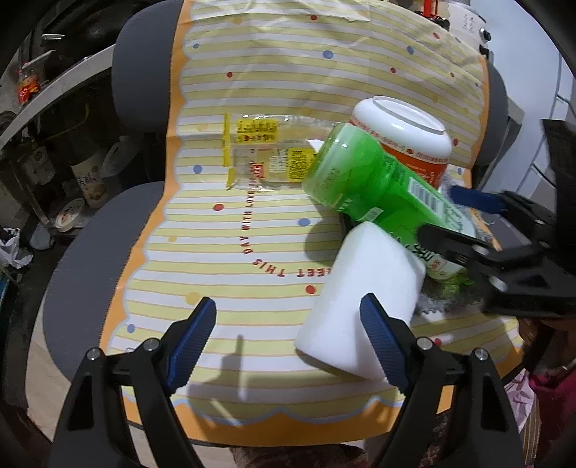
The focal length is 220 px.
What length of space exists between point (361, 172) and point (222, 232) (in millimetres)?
179

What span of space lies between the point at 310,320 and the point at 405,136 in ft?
0.55

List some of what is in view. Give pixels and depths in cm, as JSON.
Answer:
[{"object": "white block", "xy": [358, 279], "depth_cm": 14.0}]

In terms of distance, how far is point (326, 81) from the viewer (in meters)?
0.25

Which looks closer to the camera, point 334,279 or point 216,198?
point 334,279

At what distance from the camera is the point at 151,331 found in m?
0.17

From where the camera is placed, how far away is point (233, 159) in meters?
0.29

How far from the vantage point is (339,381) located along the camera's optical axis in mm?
148

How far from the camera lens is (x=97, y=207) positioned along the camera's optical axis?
29.76 inches

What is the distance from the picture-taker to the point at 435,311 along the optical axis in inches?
7.23

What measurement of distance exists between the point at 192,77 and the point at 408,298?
38.7cm

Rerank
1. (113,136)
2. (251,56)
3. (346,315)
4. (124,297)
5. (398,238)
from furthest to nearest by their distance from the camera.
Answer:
(113,136), (251,56), (124,297), (398,238), (346,315)

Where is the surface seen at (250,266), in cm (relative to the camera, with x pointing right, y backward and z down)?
(-3.8, -22.4, 2.4)

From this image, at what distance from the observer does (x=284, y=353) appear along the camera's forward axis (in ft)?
0.54

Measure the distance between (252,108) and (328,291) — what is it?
10.73 inches

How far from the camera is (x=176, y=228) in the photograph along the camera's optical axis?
257 millimetres

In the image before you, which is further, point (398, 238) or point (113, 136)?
point (113, 136)

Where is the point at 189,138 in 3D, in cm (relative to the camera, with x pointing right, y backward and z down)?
(-15.0, -29.1, -16.0)
